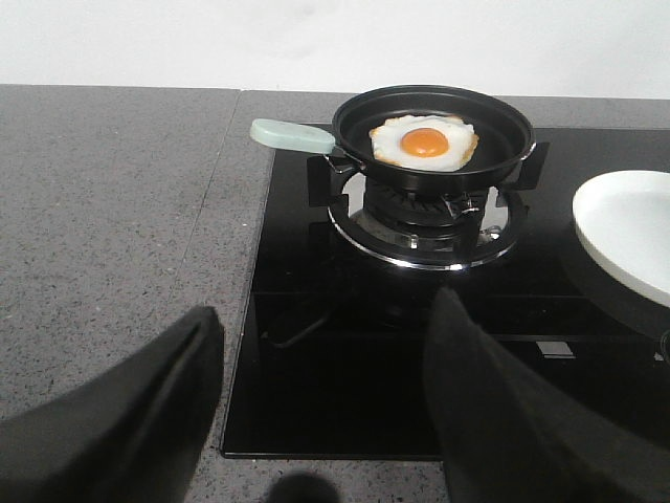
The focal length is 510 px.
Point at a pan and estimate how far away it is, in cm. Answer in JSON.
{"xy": [506, 133], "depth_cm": 44.5}
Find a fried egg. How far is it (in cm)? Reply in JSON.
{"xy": [417, 141], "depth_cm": 42.6}
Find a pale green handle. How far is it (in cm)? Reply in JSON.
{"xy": [283, 135], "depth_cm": 35.8}
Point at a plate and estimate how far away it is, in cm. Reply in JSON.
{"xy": [620, 206], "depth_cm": 47.8}
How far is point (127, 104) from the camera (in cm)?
66.0
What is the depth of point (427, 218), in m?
0.421
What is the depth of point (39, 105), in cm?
65.2
